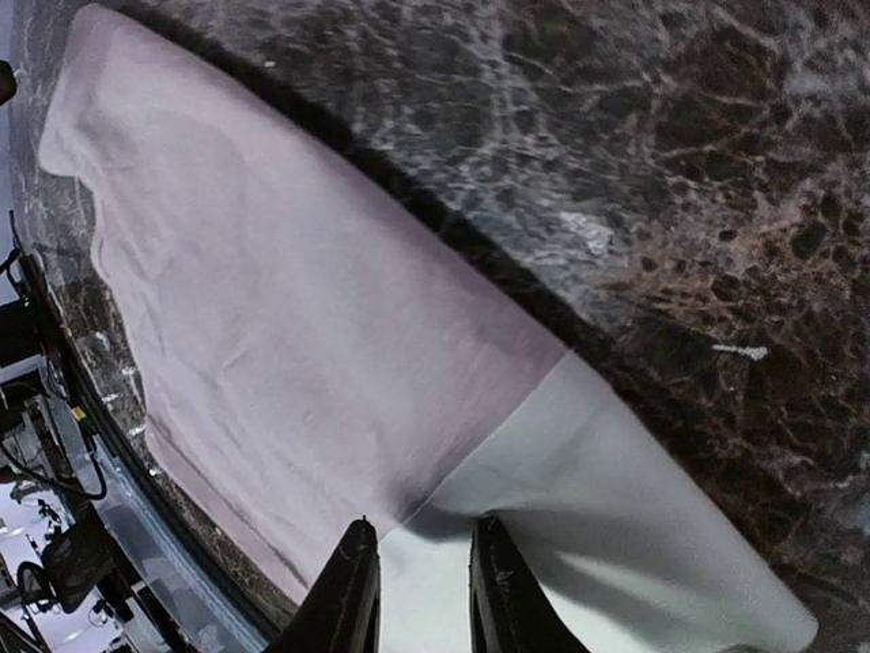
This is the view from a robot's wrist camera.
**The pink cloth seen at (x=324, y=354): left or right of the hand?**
left

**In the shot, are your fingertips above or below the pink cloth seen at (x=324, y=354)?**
below

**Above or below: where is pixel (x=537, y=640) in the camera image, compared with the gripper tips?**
below

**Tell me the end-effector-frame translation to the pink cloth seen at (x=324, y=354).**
left 0.9 inches, up 1.3 inches, forward 1.3 inches

